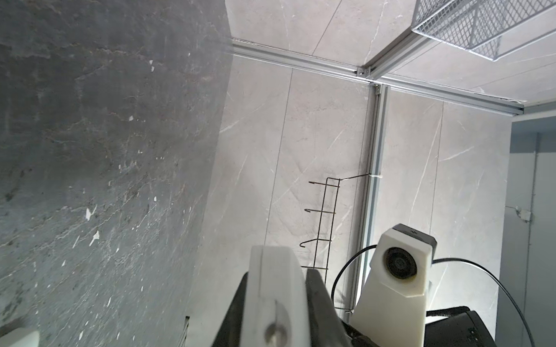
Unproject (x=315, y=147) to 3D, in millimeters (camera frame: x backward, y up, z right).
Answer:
(-787, 79, 115)

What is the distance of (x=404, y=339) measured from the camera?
0.19 metres

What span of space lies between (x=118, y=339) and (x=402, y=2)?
0.62 metres

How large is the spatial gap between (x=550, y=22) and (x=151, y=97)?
657 mm

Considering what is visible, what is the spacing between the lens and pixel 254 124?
76.8 cm

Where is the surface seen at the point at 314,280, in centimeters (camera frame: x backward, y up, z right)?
(-9.4, -3.4, 1.3)

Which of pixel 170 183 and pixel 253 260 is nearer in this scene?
pixel 253 260

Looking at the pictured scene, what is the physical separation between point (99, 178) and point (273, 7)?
0.49 m

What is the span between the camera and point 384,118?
0.78 meters

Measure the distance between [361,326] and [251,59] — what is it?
0.71 metres

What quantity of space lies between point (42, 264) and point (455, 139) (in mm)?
995

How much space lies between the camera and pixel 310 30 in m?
0.59

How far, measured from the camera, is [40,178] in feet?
0.45

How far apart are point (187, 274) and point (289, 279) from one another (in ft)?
2.04

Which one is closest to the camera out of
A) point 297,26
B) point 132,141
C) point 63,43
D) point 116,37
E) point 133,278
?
point 63,43

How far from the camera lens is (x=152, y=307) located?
391mm

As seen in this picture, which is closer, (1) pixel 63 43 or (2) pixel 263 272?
(2) pixel 263 272

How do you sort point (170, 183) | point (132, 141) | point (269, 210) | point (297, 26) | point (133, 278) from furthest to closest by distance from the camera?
point (269, 210) → point (297, 26) → point (170, 183) → point (133, 278) → point (132, 141)

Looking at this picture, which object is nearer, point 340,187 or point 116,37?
point 116,37

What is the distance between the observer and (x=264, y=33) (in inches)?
25.56

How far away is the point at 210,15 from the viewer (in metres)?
0.39

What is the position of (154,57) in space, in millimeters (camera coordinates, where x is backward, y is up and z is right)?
(-235, 104, -117)

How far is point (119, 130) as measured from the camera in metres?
0.20
